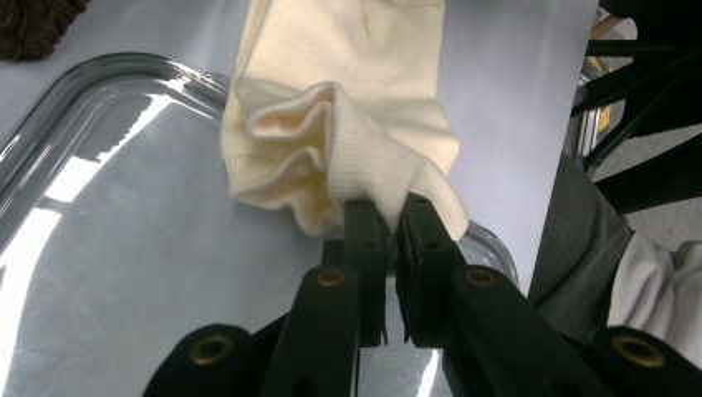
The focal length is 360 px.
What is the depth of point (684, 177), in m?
0.381
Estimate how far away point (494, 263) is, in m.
0.172
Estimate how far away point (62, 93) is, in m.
0.115
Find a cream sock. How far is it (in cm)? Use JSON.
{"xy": [295, 123], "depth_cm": 10.5}
